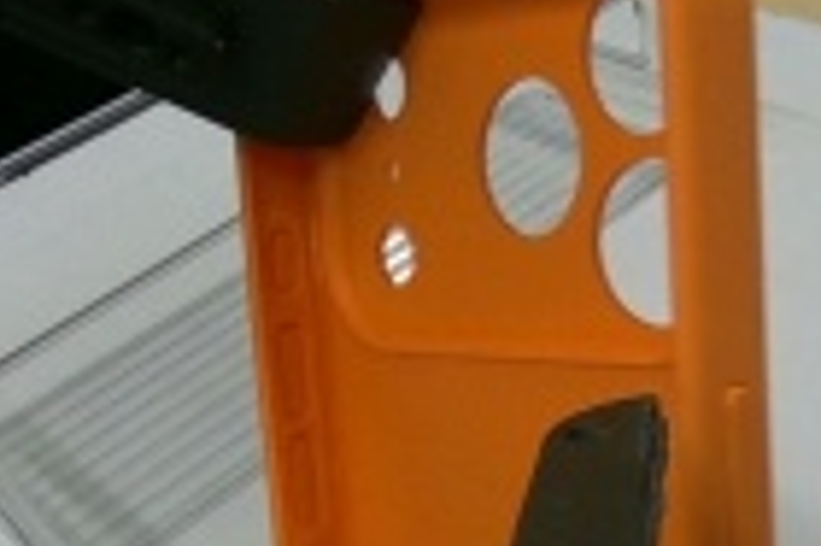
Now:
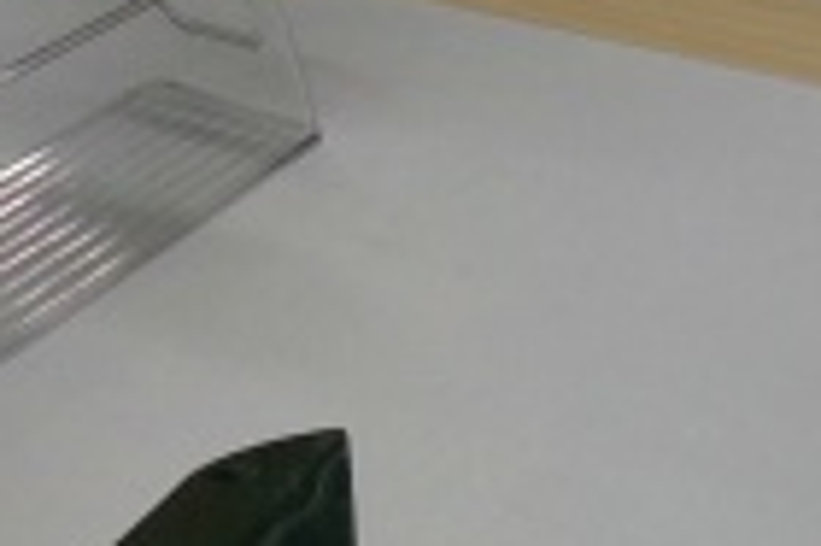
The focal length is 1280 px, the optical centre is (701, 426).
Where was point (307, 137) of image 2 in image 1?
hidden
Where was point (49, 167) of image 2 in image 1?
hidden
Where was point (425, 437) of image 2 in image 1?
[818, 473]
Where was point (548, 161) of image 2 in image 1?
out of view
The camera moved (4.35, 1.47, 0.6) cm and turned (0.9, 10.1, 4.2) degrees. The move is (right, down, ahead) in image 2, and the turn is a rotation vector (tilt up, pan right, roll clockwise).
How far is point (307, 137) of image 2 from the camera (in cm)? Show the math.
In image 1: hidden, so can't triangulate
Depth ~ 43.8 cm
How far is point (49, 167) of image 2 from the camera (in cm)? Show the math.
In image 1: hidden, so can't triangulate
Depth ~ 39.8 cm
